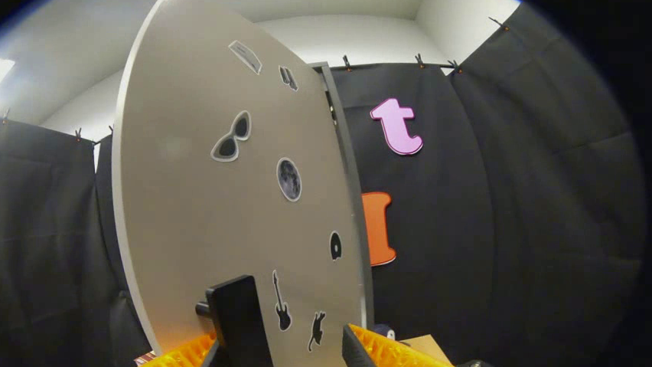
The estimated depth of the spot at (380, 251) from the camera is 95.8 centimeters.
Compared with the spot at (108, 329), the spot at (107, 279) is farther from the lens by 13.3 centimeters.
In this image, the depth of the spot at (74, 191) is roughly 71.6 centimeters.
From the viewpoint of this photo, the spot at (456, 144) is 97.3 centimeters away.
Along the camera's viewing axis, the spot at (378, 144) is 101.6 centimeters out.
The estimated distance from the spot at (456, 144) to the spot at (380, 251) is 62.3 centimeters.
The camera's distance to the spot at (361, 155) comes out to 101.9 centimeters.
